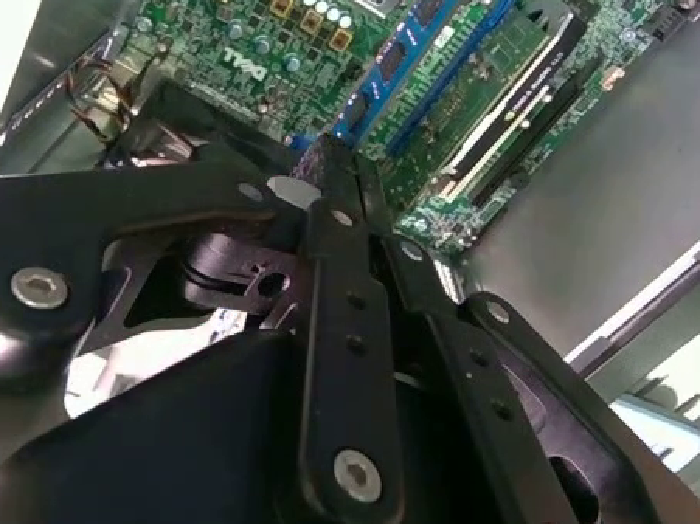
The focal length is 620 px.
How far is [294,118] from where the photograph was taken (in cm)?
35.1

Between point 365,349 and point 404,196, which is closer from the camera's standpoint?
point 365,349

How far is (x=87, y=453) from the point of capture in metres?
0.06

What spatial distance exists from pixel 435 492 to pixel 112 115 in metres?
0.25

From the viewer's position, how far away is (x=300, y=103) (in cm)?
34.6

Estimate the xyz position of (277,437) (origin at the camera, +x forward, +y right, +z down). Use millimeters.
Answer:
(73, -9, 21)

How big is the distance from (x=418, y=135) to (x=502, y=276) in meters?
0.10

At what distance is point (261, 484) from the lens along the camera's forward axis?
0.224 ft

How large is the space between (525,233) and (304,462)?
31.6cm

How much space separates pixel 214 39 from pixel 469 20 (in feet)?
0.45

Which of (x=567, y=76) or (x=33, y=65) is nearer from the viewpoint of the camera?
(x=33, y=65)

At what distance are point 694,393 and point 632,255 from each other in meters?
0.29

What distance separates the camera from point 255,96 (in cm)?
34.3

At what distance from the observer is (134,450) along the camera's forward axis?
64 millimetres

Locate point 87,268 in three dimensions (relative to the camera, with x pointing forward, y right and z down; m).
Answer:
(0.077, -0.034, 0.001)

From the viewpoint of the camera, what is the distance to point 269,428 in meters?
0.07

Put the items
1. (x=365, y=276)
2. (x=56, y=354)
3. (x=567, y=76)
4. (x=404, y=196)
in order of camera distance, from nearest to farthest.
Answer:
(x=56, y=354) < (x=365, y=276) < (x=404, y=196) < (x=567, y=76)

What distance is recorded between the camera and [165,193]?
0.10 metres

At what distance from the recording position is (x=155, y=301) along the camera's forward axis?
105 mm

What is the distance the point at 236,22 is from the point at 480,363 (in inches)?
10.77

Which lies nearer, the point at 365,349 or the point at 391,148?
the point at 365,349

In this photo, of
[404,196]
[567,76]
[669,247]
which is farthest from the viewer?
[567,76]

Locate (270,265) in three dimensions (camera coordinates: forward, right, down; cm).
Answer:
(11.2, -1.5, 0.1)
